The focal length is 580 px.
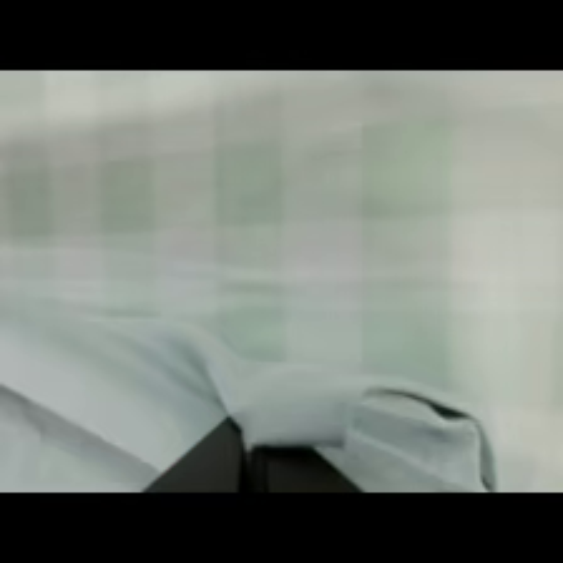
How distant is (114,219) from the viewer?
1.074ft

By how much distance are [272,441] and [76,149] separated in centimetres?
23.9

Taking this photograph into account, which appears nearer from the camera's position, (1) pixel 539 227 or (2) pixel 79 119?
(1) pixel 539 227

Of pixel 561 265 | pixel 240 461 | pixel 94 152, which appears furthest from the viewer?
pixel 94 152

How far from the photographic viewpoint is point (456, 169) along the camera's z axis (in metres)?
0.234

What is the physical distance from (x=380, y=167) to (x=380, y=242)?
0.106 feet

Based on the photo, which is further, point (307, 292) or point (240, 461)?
point (307, 292)

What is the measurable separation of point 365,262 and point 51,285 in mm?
203

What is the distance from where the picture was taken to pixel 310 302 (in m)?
0.278

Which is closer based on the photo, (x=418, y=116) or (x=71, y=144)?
(x=418, y=116)

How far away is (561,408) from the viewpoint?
0.232m

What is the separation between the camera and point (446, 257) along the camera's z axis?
24.2 cm

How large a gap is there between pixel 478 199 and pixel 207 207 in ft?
0.427

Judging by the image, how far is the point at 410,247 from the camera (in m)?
0.248

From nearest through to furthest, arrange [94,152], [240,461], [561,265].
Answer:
[240,461] < [561,265] < [94,152]

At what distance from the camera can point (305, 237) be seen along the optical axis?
27.1cm

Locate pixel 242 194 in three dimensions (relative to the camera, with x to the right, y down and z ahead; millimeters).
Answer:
(-1, -58, 284)

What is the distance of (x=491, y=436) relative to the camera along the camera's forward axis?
245mm

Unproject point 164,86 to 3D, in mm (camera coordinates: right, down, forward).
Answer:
(-41, -117, 298)

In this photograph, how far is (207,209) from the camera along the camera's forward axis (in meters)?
0.295

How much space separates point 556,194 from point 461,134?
43mm

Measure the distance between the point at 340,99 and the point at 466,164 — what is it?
6.1cm

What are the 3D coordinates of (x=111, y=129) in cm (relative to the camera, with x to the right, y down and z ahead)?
(-7.3, -10.2, 31.9)
